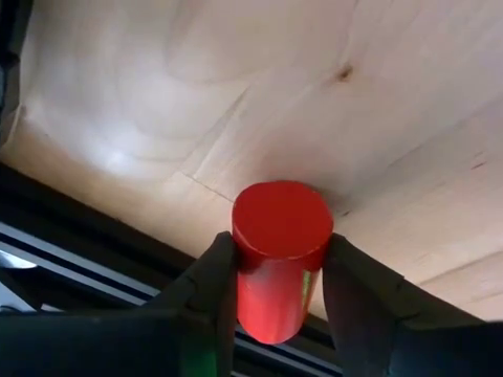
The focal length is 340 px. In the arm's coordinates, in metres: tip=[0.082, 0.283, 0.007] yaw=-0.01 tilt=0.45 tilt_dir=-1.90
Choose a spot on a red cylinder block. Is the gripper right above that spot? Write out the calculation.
Red cylinder block: at (282, 215)
Going straight down, the gripper lands at: (270, 251)
Offset right in the image ≈ 0.003 m
Offset up in the image ≈ 0.015 m
Image right, in the arm's axes = (cos(yaw), sin(yaw)) = (cos(-0.01), sin(-0.01)) = (1.000, -0.010)
Image up, in the arm's axes = (-sin(yaw), cos(yaw)) = (0.010, 1.000)
Move = offset right × image right + offset up × image up = 0.003 × (1.000, -0.010) + 0.015 × (0.010, 1.000) = (0.003, 0.015) m
Target = tip + move = (0.082, 0.283) + (0.003, 0.015) = (0.085, 0.298) m
Distance to move = √(0.003² + 0.015²) = 0.015 m
Lined up (within 0.02 m)? 0.015 < 0.02, so yes
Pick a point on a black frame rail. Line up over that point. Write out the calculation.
Black frame rail: at (58, 241)
Going straight down, the gripper lands at: (270, 251)
Offset right in the image ≈ -0.073 m
Offset up in the image ≈ -0.003 m
Image right, in the arm's axes = (cos(yaw), sin(yaw)) = (cos(-0.01), sin(-0.01)) = (1.000, -0.010)
Image up, in the arm's axes = (-sin(yaw), cos(yaw)) = (0.010, 1.000)
Move = offset right × image right + offset up × image up = -0.073 × (1.000, -0.010) + (-0.003) × (0.010, 1.000) = (-0.073, -0.002) m
Target = tip + move = (0.082, 0.283) + (-0.073, -0.002) = (0.009, 0.281) m
Distance to move = √((-0.073)² + (-0.002)²) = 0.073 m
Lined up to begin with (within 0.02 m)? 0.073 ≥ 0.02, so no
